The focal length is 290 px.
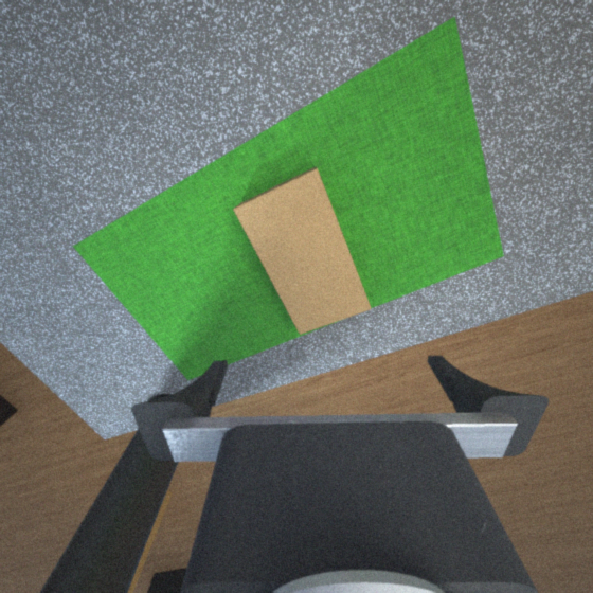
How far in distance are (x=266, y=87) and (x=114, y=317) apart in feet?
1.05

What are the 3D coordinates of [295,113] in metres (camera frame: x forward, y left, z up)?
(0.267, 0.000, 0.167)

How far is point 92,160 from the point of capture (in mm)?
293

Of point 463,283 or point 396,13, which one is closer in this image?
point 396,13

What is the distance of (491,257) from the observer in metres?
0.32

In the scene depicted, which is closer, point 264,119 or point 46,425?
point 264,119

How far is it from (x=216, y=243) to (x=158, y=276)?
0.285 ft

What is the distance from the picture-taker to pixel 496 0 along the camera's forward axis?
0.23m

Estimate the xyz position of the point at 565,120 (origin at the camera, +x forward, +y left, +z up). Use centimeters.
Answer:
(26.1, -24.1, 15.7)

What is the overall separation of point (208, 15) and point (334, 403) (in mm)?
1362

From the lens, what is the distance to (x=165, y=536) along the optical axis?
1.99m

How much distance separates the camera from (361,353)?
38.7 cm

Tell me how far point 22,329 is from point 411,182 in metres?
0.52

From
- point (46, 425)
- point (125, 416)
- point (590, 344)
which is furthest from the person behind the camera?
point (46, 425)

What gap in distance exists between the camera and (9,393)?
4.671 ft

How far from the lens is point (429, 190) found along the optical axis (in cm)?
29.1

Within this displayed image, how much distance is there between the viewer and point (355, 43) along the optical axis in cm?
24.3

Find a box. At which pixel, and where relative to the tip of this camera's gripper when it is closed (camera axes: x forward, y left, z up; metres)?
(304, 251), offset (0.133, 0.008, 0.079)
